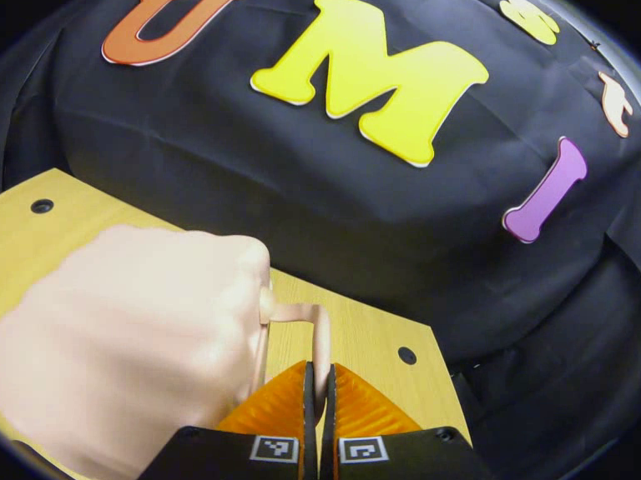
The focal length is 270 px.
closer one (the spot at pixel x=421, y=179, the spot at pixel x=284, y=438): The spot at pixel x=284, y=438
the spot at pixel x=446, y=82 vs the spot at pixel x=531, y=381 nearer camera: The spot at pixel x=446, y=82
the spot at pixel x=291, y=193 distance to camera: 0.44 m
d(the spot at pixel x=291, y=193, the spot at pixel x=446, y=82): 0.35 m
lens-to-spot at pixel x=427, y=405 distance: 0.39 m
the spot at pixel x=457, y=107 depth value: 0.35 m
